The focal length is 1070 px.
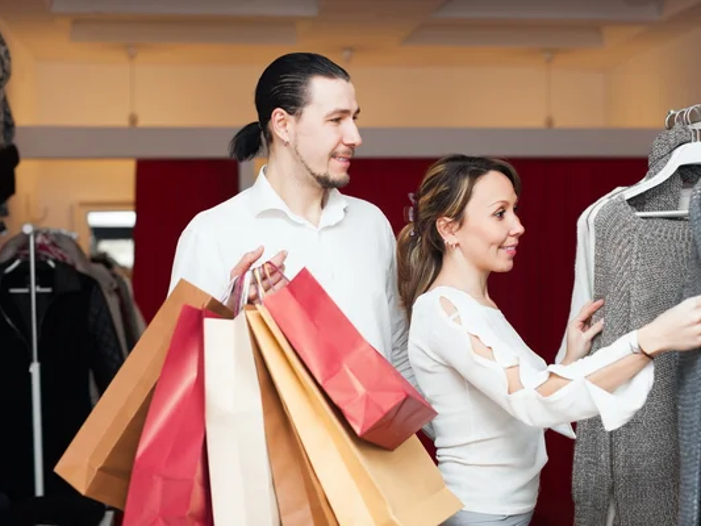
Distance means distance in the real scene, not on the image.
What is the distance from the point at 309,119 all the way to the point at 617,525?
1.05 meters

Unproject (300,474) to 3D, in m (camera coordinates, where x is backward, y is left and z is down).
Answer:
(-1.71, 0.08, 0.34)

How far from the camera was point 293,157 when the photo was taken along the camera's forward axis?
2.30m

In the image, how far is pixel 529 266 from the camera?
5333 millimetres

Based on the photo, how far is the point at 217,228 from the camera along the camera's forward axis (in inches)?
90.4

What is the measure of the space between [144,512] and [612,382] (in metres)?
0.78

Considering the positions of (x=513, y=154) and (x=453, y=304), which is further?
(x=513, y=154)

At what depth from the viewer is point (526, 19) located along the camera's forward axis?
5770 millimetres

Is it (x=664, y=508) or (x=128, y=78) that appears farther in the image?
(x=128, y=78)

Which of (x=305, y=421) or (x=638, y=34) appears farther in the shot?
(x=638, y=34)

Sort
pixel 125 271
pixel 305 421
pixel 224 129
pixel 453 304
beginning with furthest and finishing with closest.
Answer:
pixel 125 271 → pixel 224 129 → pixel 453 304 → pixel 305 421

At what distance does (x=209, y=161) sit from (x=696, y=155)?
12.0 feet

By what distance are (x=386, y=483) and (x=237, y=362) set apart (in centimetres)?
30

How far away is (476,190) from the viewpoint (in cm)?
219

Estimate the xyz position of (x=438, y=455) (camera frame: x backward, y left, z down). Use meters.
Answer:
(-2.12, -0.17, 0.38)

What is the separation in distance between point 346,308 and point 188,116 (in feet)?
16.8

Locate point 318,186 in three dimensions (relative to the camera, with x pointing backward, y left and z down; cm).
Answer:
(-232, 7, -17)

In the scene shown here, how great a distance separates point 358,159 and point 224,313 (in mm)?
3488

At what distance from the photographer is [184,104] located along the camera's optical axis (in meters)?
7.23

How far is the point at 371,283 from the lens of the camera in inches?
93.9

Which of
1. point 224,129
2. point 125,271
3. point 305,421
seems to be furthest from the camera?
point 125,271

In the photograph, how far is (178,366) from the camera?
173 cm

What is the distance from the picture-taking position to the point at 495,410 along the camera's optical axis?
2088 millimetres
